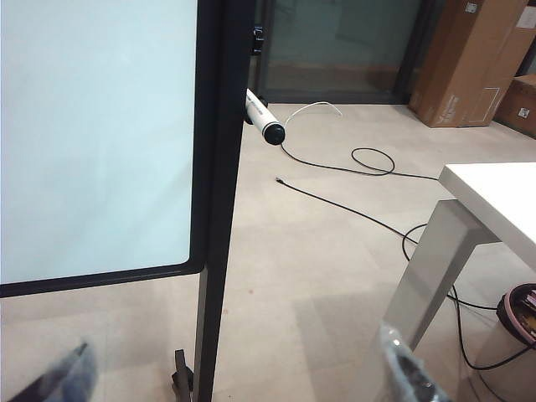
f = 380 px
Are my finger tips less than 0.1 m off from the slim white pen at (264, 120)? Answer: no
